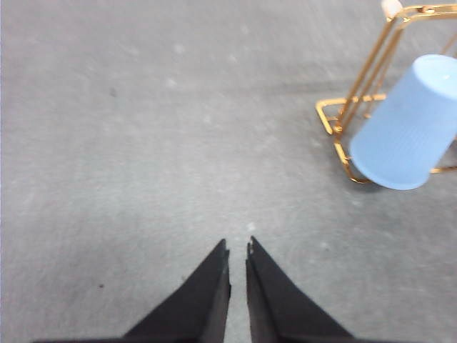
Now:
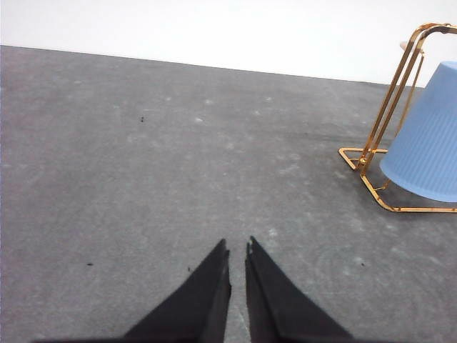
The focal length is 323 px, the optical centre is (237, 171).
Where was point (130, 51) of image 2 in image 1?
out of view
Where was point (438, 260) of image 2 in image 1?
[392, 235]
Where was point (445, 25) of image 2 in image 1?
[428, 11]
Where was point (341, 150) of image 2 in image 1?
[319, 106]
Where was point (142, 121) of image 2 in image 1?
[113, 95]
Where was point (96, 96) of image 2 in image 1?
[58, 61]
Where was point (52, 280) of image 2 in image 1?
[75, 307]
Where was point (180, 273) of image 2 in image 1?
[176, 284]
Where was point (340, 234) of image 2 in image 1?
[310, 218]
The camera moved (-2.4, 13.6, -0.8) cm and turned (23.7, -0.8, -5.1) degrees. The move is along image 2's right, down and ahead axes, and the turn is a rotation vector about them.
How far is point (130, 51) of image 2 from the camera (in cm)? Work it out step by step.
Match in image 1: out of view, so can't triangulate
Depth by eye ≈ 66.2 cm
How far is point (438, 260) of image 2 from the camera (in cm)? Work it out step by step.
Match in image 1: (392, 235)
Lens distortion: small
With the camera's turn undone = (392, 235) rotated by (-23.7, 0.8, 5.1) degrees = (416, 416)
Parallax in y = 416 − 260 = 156 px
Pixels from centre = 416 − 171 = 245 px
Depth = (focal length × move down − pixels from centre × move ahead) ÷ parallax = (323 × 13.6 − 245 × (-0.8)) ÷ 156 = (4392.8 − (-196)) ÷ 156 = 4588.8 ÷ 156 = 29.4 cm
